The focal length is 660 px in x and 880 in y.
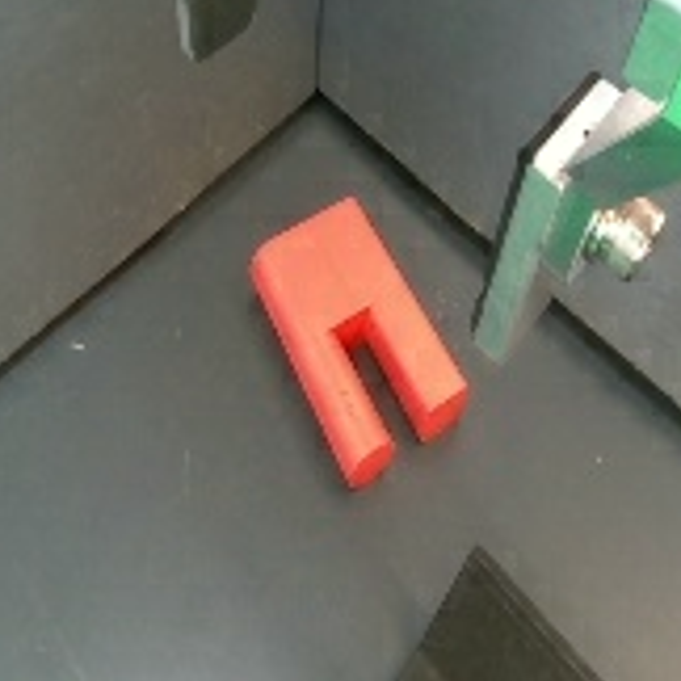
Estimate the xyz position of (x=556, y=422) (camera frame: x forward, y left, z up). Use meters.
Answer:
(0.323, -0.103, -0.029)

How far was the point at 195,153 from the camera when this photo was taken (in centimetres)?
35.8

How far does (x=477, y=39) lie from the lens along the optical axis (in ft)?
1.164

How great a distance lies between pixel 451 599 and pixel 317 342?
0.336 ft

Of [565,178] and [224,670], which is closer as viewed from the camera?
[565,178]

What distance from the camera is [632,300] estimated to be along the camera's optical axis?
0.324 m

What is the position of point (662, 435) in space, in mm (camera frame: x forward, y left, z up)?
(322, -152, -33)

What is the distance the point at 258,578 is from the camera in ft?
0.930

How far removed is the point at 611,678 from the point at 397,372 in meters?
0.127

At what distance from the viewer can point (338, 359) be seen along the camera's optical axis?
30.5 centimetres

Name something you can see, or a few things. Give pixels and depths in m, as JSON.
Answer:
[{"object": "notch", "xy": [363, 342], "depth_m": 0.335}]

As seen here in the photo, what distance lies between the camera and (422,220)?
37.2 centimetres

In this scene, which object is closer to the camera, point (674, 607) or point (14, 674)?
point (14, 674)

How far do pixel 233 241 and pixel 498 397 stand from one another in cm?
15.2

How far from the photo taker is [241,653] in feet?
0.887

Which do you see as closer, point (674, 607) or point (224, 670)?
point (224, 670)

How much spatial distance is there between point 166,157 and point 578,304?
8.73 inches

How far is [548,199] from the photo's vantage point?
114 millimetres
